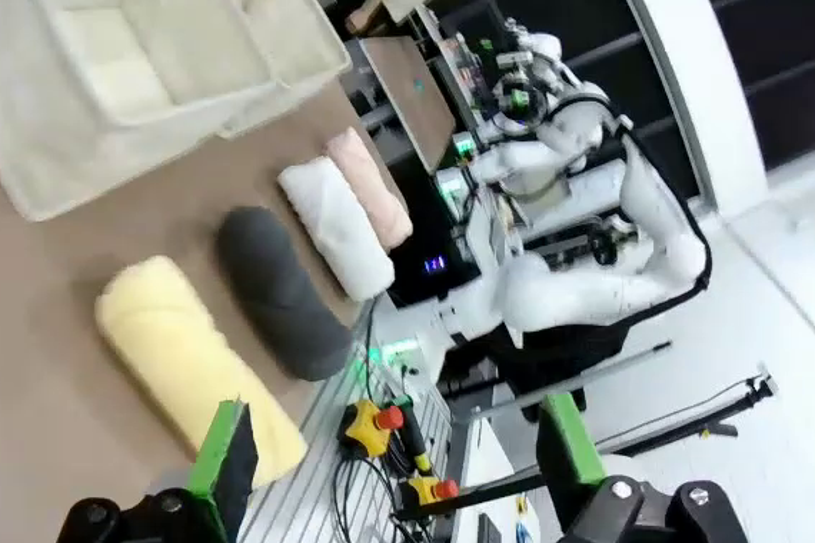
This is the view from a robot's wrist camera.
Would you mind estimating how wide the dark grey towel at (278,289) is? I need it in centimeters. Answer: Probably around 8.3 centimeters.
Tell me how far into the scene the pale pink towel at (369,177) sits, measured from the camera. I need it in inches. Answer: 34.1 inches, roughly.
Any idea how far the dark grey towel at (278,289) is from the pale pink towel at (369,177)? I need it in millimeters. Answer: About 390 millimeters.
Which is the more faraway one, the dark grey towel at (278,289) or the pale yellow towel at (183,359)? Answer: It's the dark grey towel.
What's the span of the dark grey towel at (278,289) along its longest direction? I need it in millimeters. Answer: Approximately 210 millimeters.
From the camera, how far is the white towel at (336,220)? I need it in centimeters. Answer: It's about 70.1 centimeters away.
